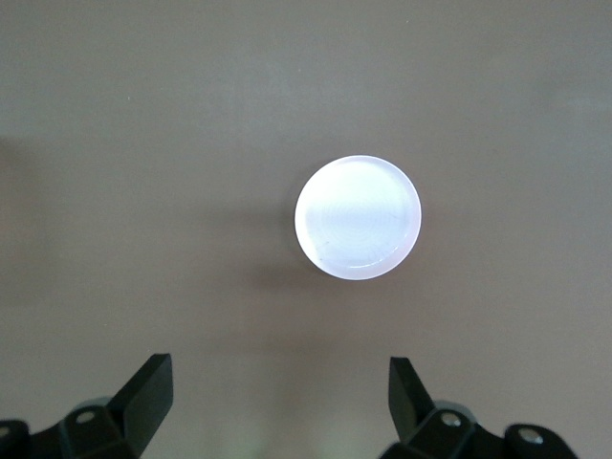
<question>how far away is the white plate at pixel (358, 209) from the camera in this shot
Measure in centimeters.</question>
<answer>55.5</answer>
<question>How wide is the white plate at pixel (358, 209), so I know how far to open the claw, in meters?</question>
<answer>0.184</answer>
